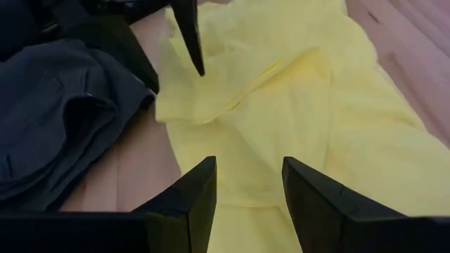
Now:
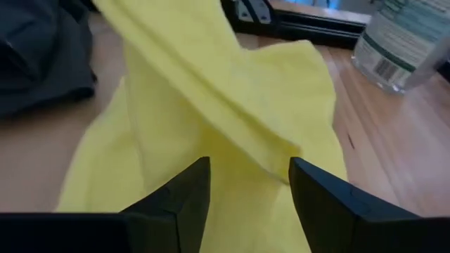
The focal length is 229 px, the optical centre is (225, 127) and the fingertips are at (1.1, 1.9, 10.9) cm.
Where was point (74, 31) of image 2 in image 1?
[111, 61]
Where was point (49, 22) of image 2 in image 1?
[94, 65]
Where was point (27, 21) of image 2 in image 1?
[84, 72]
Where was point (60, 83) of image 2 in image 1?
[131, 103]
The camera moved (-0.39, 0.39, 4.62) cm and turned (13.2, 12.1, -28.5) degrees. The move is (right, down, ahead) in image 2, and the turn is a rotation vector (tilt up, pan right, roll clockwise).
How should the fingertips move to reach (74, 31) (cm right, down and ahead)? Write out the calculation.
Same point in image 1: (111, 61)
Lens distortion: small, but the shift is too small to rely on once the turn is undone
Estimated depth ≈ 25.3 cm
Right of the camera ≈ -16.9 cm
Down from the camera ≈ -10.8 cm
From the fingertips = (right, down, depth) - fingertips = (-16.9, -10.8, 25.3) - (1.1, 1.9, 10.9) = (-18.0, -12.7, 14.4) cm
Between the fingers? no
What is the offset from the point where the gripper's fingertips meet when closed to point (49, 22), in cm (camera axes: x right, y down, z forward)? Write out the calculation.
Same point in image 1: (94, 65)
Lens distortion: small, but the shift is too small to rely on once the turn is undone
Estimated depth ≈ 23.2 cm
Right of the camera ≈ -18.1 cm
Down from the camera ≈ -10.8 cm
From the fingertips = (right, down, depth) - fingertips = (-18.1, -10.8, 23.2) - (1.1, 1.9, 10.9) = (-19.2, -12.7, 12.3) cm
Between the fingers? no
